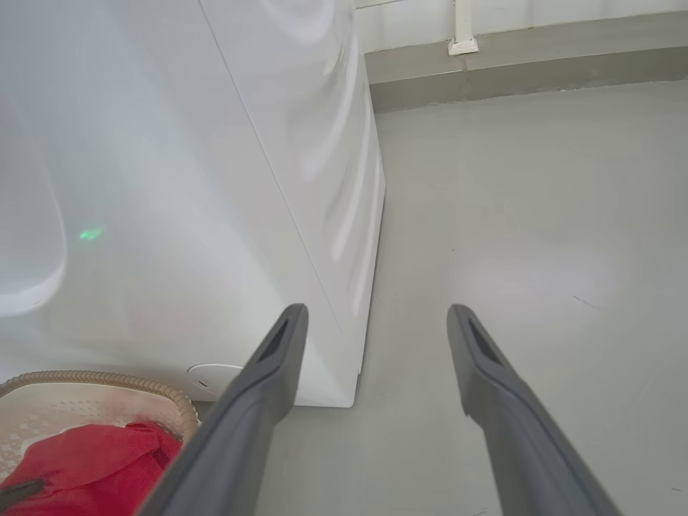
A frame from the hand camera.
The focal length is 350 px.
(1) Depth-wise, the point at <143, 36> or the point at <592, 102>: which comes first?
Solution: the point at <143, 36>
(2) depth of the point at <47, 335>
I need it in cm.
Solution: 34.7 centimeters
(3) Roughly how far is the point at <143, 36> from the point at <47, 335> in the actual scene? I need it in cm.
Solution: 34.1 centimeters
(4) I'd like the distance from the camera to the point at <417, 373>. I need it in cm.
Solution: 43.3 centimeters
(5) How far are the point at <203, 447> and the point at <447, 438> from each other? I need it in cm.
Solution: 37.7 centimeters
